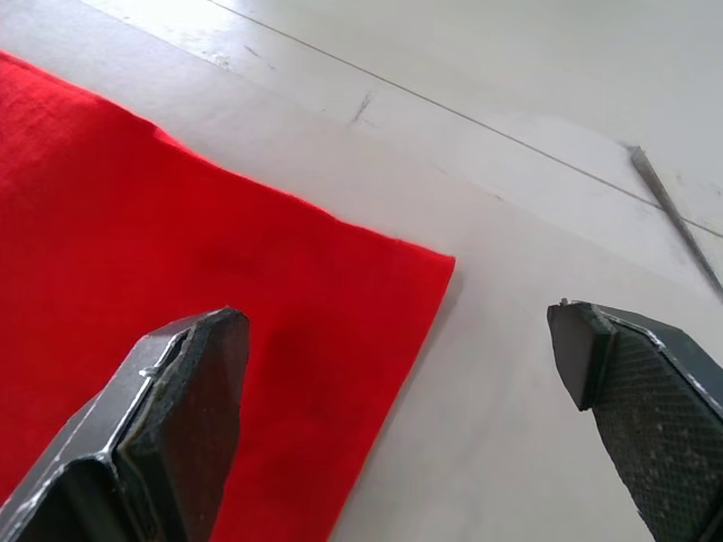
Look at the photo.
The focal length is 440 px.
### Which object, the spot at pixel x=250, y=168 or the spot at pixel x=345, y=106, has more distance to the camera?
the spot at pixel x=345, y=106

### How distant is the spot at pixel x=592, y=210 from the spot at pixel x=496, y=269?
5.2 cm

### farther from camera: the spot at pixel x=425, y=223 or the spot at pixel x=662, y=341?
the spot at pixel x=425, y=223

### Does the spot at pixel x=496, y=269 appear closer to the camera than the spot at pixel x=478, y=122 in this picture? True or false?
true

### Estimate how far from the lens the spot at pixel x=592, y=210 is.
16.5 cm

